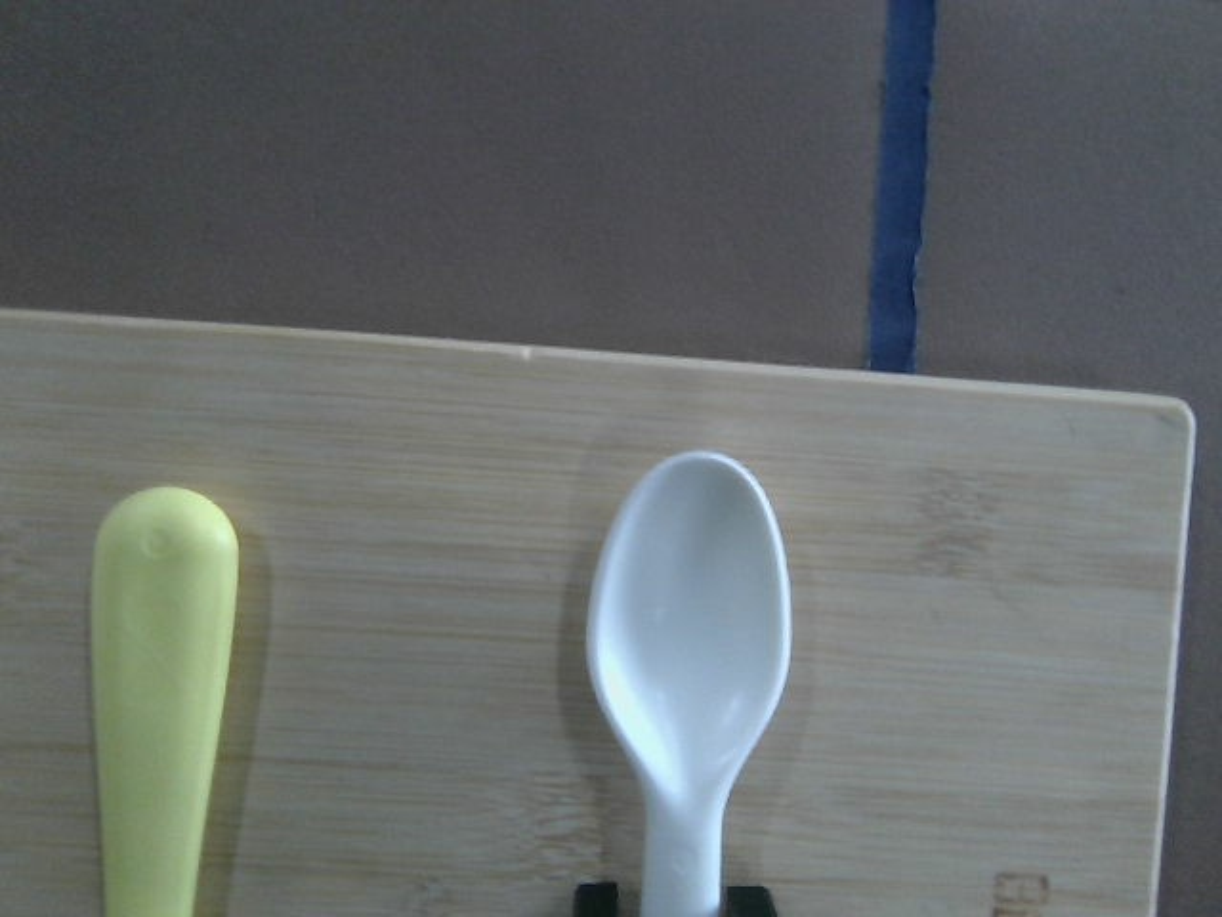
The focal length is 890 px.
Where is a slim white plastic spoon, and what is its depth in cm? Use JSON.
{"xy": [690, 597], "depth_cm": 14.7}
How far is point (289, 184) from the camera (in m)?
0.163
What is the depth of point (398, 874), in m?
0.153
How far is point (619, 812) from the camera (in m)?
0.155
